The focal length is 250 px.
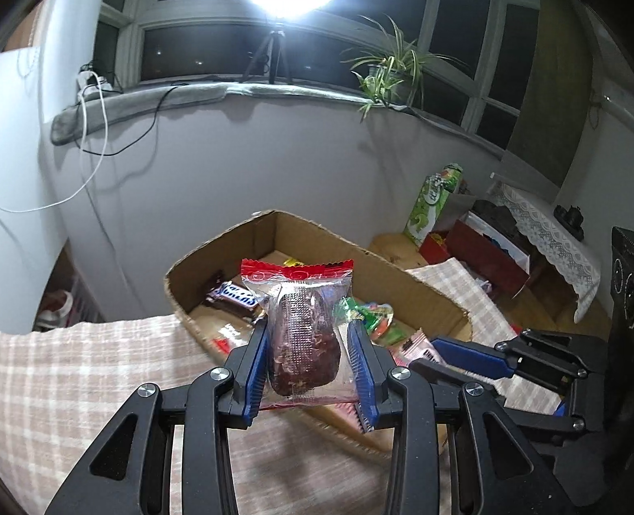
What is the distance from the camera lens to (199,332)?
0.155 metres

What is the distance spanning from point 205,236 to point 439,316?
0.566m

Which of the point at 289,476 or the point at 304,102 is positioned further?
the point at 304,102

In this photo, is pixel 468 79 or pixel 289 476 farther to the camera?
pixel 468 79

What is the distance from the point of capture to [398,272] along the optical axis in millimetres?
249

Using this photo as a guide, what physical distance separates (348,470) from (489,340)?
0.841ft

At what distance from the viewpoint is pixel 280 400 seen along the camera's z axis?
0.272 ft

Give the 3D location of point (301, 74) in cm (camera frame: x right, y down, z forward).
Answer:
(-7.3, -93.8, 102.7)

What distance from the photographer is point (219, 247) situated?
239 mm

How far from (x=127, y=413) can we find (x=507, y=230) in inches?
43.79

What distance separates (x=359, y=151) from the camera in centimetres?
61.6

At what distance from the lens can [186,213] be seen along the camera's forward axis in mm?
541

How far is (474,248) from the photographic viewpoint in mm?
661

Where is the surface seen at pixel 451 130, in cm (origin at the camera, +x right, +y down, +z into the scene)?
(44.9, -42.0, 66.4)

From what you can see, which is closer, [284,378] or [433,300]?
[284,378]

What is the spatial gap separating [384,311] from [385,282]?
0.107ft

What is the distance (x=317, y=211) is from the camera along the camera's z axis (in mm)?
695

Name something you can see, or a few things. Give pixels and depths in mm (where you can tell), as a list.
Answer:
- cardboard box (327, 240): 278 mm
- chocolate bar (236, 297): 227 mm
- checked cloth (91, 378)
